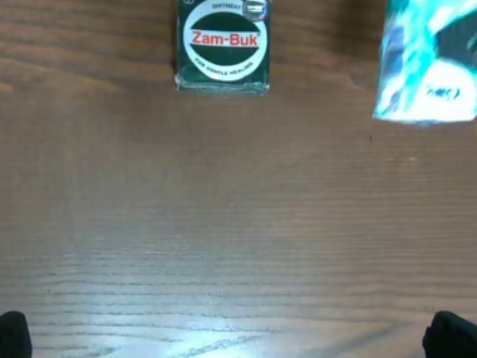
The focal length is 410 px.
Pointing the fingers straight at the teal packet at 432,89 calls for a shift of 10.7 cm right and 2.8 cm up.
The green Zam-Buk box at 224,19 is located 22.9 cm from the end effector's fingertips.
Only counting the approach direction, the teal packet at 432,89 is forward of the fingertip plane by 14.0 cm.
